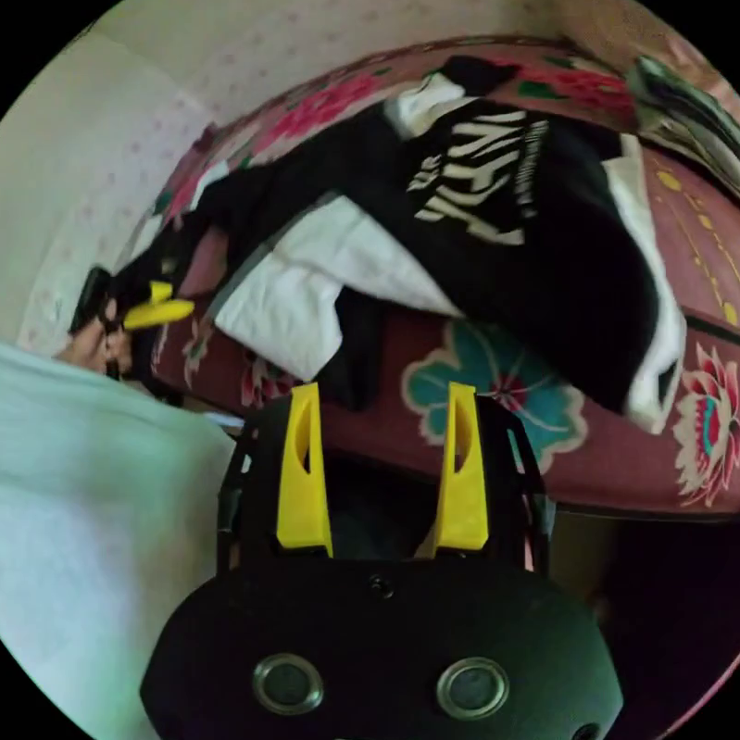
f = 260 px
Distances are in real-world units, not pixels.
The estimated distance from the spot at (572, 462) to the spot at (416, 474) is 7 inches.
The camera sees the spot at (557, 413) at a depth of 9 inches.
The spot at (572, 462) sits 8 inches from the camera.
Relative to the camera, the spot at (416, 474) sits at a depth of 11 inches.
